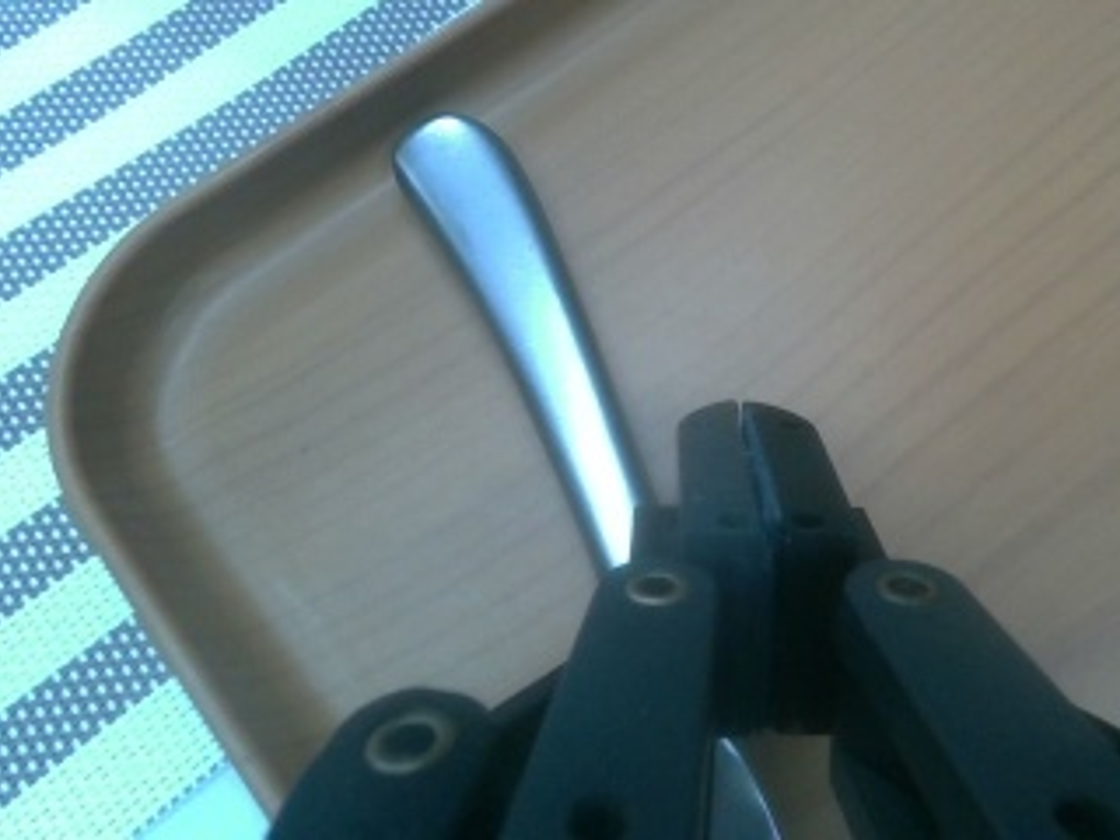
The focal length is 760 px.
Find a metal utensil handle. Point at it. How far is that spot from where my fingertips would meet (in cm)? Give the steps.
Where the fingertips would meet: pixel (730, 470), depth ~ 11.4 cm
Metal utensil handle: pixel (509, 292), depth ~ 11.8 cm
Ahead = object depth - fingertip depth = 11.8 - 11.4 = 0.4 cm
Right of the fingertips ~ -3.4 cm
Down from the fingertips ~ -2.7 cm
Straight-line distance = sqrt(ahead**2 + right**2 + down**2) = sqrt(0.4**2 + (-3.4)**2 + (-2.7)**2) = 4.4 cm
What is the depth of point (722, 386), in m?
0.12
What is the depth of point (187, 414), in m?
0.11
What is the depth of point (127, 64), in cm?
13.4
